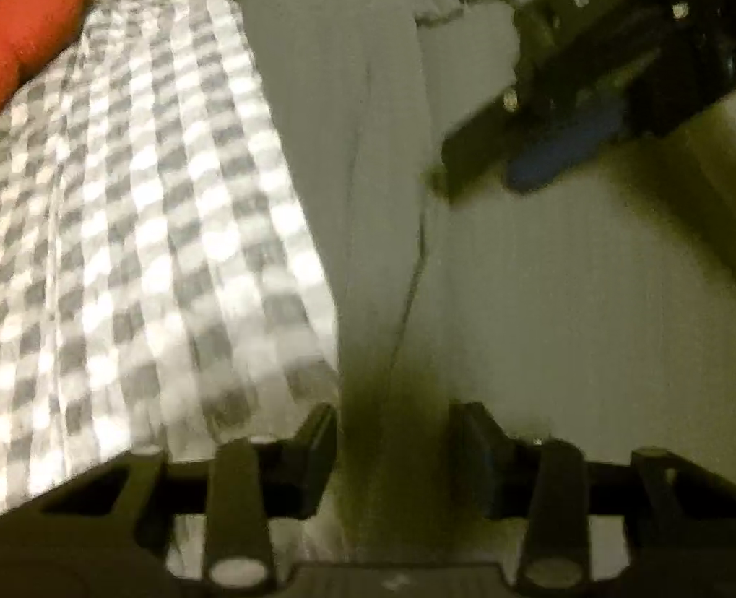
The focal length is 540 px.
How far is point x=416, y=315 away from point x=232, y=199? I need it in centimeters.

approx. 10.8 cm

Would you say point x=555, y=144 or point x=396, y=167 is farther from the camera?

point x=396, y=167

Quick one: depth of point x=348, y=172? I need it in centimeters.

approx. 24.7 cm

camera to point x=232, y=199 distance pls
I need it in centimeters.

approx. 24.8 cm

